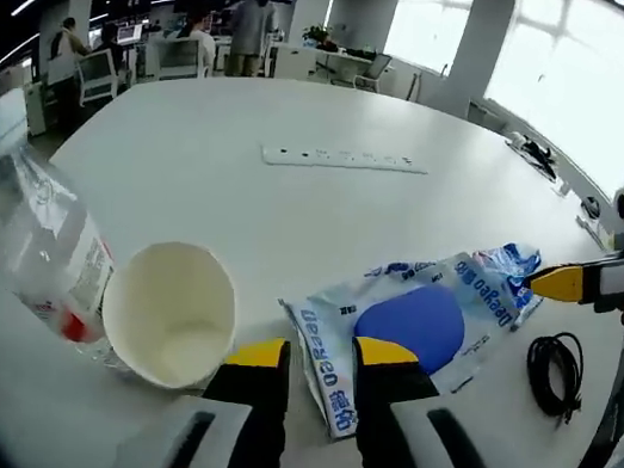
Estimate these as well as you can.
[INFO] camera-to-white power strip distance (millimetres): 349
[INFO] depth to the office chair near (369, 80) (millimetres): 2549
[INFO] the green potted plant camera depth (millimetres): 2677
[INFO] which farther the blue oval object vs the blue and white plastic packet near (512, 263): blue and white plastic packet
